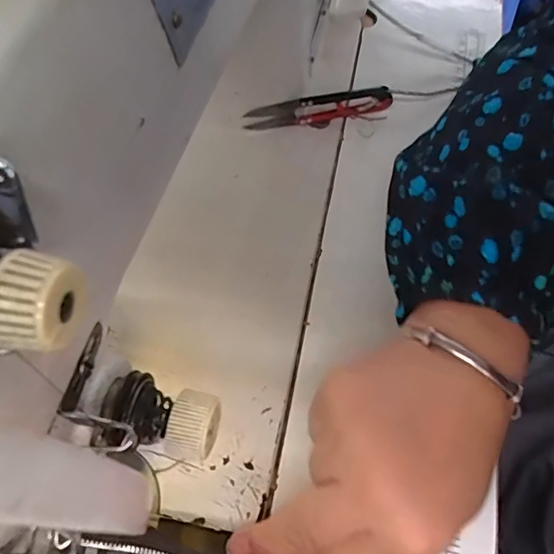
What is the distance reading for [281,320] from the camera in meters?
0.306

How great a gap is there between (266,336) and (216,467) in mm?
79

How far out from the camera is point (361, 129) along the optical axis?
364 millimetres

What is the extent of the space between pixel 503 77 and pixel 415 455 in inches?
8.61

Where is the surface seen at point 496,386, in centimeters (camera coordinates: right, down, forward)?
(9.4, 4.7, 21.4)

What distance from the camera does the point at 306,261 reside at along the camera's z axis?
32.0cm

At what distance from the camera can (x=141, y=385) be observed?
15.6 centimetres

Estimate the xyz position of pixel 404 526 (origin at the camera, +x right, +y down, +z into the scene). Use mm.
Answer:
(47, 92, 184)

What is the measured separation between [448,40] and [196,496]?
0.424 metres

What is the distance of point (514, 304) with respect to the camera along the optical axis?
223 millimetres

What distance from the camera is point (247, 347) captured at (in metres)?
0.297

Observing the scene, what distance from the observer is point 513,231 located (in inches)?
8.90

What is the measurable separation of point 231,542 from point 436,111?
317 mm

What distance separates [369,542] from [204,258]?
19.8 centimetres

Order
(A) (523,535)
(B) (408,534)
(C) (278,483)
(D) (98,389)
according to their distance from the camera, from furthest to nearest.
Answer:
(A) (523,535)
(C) (278,483)
(B) (408,534)
(D) (98,389)

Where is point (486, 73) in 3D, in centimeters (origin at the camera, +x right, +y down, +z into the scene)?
(12.6, -12.3, 30.2)

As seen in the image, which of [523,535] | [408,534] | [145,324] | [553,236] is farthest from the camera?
[523,535]

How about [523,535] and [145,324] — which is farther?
[523,535]

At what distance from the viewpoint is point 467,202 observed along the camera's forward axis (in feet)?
0.781

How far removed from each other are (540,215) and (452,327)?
2.52 inches

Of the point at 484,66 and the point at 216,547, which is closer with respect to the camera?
the point at 216,547

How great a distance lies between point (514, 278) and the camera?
8.95 inches

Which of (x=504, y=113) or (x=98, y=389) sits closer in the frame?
(x=98, y=389)
